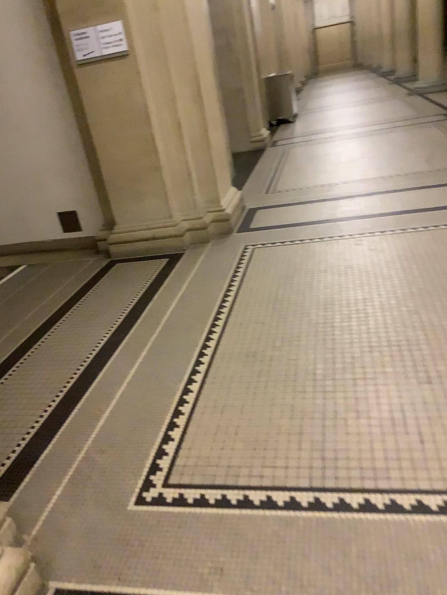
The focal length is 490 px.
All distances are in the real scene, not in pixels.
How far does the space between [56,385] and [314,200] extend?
322 cm

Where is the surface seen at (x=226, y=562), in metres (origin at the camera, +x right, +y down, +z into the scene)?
(0.01, 0.83, 1.51)

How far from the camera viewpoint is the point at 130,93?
3.89 m

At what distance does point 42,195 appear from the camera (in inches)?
187

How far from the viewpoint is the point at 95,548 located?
1631 millimetres

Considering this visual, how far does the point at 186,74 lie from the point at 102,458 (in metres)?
3.21

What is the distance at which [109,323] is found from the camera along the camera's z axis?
126 inches

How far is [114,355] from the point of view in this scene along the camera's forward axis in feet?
9.19

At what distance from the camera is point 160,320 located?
3.10 metres

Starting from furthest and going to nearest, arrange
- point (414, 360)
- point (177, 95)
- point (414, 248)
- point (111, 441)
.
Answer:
point (177, 95) > point (414, 248) > point (414, 360) > point (111, 441)

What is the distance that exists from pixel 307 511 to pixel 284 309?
57.6 inches

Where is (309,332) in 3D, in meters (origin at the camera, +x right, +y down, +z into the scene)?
(0.47, 0.22, 2.66)

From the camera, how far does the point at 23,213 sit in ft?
16.0

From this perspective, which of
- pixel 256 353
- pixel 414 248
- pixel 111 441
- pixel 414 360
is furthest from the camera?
pixel 414 248

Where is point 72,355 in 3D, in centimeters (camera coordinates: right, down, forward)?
(-88, 38, 289)

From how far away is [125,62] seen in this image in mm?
3799

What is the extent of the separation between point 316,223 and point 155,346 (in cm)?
214

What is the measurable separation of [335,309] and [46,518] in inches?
71.6

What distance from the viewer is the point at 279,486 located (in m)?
1.75

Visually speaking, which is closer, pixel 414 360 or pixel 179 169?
pixel 414 360

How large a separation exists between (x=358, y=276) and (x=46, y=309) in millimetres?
2234

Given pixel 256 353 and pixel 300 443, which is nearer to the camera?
pixel 300 443

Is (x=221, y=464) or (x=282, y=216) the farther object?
(x=282, y=216)
